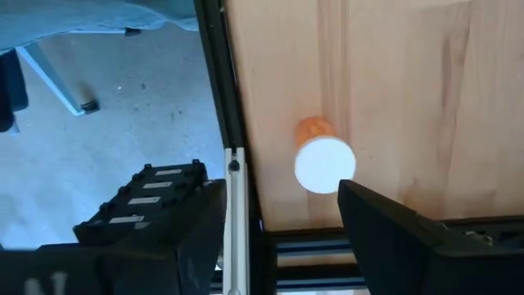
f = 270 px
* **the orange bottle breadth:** 42mm
